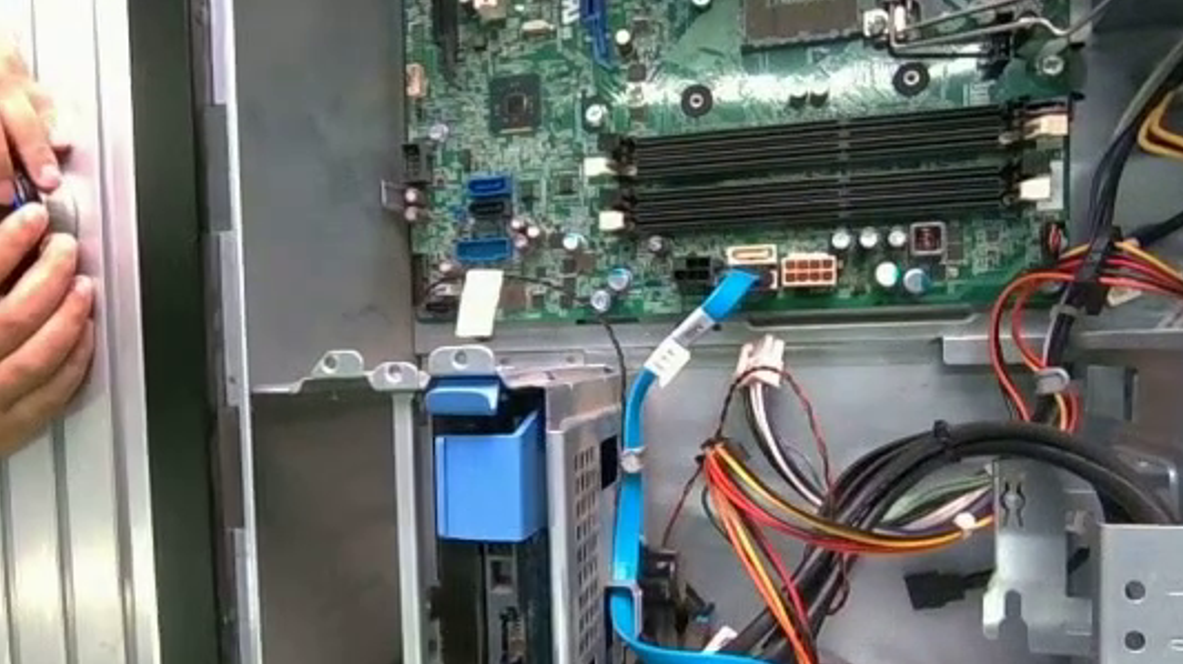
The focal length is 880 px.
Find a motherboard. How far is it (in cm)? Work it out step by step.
Position in the image: (664, 94)
Edge pixels: (407, 86), (1073, 86)
Size in the image = 1073 − 407 = 666 px
True size ≈ 24.4 cm
Distance = focal length × true size / size in the image = 880 × 24.4 / 666 = 32.2 cm
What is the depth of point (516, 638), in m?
0.223
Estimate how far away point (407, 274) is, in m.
0.375
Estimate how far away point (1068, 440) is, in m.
0.241
